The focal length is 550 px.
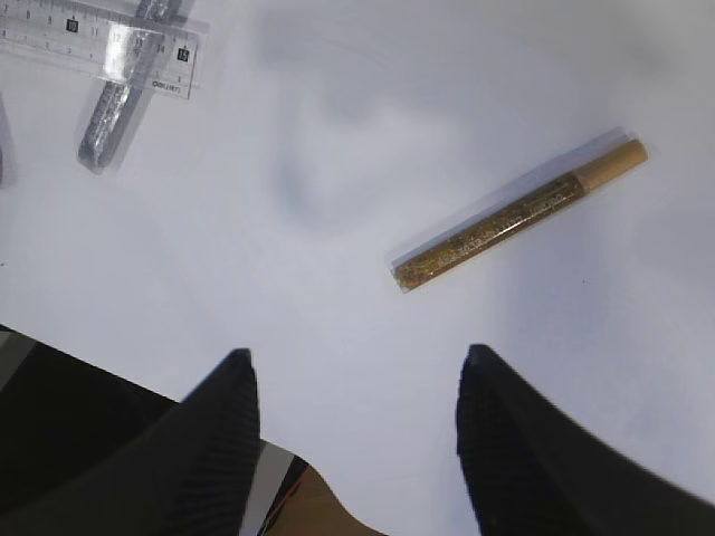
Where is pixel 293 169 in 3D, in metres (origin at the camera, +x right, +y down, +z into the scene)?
(-0.033, -0.038, 0.270)

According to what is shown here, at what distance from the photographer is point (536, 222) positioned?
0.272m

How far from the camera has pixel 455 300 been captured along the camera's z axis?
0.285 meters

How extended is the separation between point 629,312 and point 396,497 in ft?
0.539

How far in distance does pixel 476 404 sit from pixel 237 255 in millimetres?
200

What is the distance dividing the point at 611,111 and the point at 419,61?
92mm

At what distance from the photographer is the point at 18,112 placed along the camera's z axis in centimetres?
26.9

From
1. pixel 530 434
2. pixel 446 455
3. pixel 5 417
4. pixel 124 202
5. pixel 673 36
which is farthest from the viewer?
pixel 5 417

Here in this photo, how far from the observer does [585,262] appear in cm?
27.6

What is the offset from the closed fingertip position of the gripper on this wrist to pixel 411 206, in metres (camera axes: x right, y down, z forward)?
(0.027, -0.046, 0.151)

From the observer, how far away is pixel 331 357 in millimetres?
296

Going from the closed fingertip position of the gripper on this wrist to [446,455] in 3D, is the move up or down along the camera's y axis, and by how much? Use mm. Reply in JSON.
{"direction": "down", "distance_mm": 91}

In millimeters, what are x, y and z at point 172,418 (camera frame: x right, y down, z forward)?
(-30, 27, 88)

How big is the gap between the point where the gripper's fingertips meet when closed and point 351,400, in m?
0.190

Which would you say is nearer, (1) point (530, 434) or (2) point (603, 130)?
(1) point (530, 434)

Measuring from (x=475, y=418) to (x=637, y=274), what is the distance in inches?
8.23

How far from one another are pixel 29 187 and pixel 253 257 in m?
0.117

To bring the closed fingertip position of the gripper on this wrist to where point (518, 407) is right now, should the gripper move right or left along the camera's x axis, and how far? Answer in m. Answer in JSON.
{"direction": "right", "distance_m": 0.027}

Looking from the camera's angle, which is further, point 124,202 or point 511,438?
point 124,202

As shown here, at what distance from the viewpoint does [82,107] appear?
0.267 metres

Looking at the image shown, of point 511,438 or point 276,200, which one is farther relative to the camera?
point 276,200

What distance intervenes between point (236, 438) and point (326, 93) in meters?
0.193

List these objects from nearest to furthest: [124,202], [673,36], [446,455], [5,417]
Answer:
1. [673,36]
2. [124,202]
3. [446,455]
4. [5,417]

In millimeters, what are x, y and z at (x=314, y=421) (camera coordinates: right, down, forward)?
(-25, 97, 306)

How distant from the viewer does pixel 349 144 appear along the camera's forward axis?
26.6 centimetres

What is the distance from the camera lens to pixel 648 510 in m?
0.063

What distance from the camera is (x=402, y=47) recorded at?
9.99 inches
